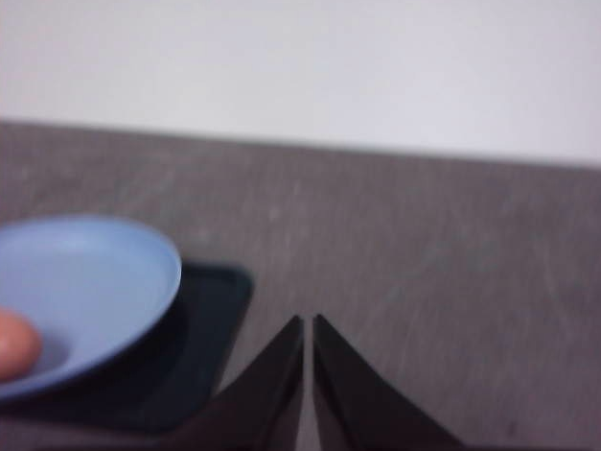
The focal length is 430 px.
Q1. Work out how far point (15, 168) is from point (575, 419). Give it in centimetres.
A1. About 65 centimetres, straight-line.

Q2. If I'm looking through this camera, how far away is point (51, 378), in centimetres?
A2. Its depth is about 24 centimetres.

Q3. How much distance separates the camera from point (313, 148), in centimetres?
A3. I'd estimate 71 centimetres.

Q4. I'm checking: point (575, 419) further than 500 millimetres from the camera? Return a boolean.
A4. false

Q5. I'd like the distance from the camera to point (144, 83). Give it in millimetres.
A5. Looks like 718 millimetres.

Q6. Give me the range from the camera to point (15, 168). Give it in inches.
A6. Roughly 23 inches.

